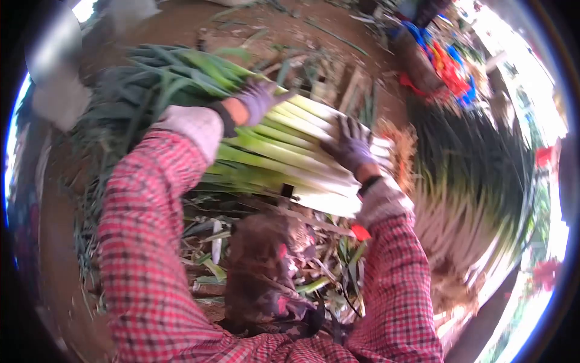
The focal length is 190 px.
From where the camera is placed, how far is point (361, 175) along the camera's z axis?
0.361m

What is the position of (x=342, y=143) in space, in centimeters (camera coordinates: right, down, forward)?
(12.8, -9.2, 43.1)

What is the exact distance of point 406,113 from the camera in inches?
34.97

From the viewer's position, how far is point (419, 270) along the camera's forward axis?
200 millimetres

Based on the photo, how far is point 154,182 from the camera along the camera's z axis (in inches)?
5.91

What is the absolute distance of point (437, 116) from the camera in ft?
2.564

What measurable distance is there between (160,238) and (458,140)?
45.23 inches

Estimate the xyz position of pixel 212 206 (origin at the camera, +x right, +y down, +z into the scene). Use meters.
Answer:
(-0.314, 0.102, 0.708)

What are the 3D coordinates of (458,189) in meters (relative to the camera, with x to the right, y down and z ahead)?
(0.800, 0.038, 0.610)

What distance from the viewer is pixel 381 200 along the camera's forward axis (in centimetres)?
30.0

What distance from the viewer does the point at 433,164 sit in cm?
75.3

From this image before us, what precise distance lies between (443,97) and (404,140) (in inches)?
37.71

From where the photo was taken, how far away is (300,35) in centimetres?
100.1

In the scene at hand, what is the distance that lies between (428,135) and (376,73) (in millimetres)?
516

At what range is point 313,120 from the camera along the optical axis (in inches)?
16.73
